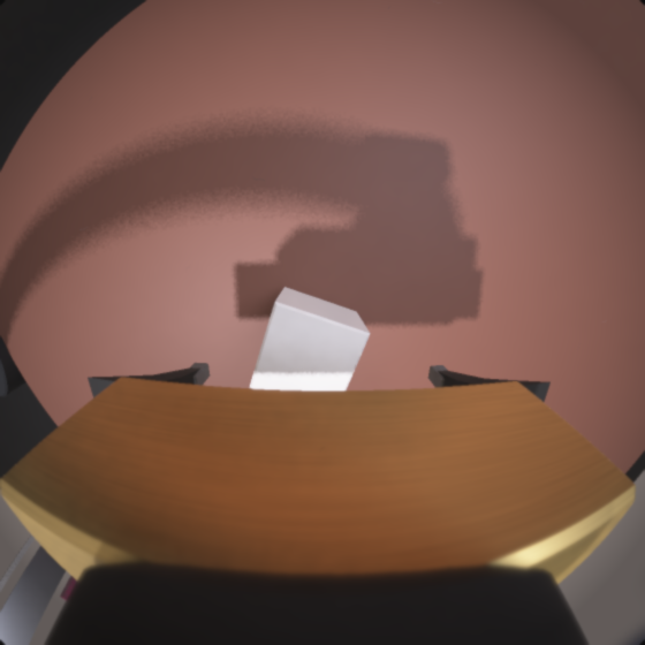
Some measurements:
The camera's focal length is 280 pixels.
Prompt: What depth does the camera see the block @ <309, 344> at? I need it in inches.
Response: 6

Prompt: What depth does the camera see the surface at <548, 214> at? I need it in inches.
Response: 7

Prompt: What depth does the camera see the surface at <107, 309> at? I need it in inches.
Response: 7

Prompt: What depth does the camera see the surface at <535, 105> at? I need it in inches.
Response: 6

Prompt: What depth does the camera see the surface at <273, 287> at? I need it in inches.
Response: 7

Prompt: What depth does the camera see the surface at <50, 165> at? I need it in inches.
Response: 6

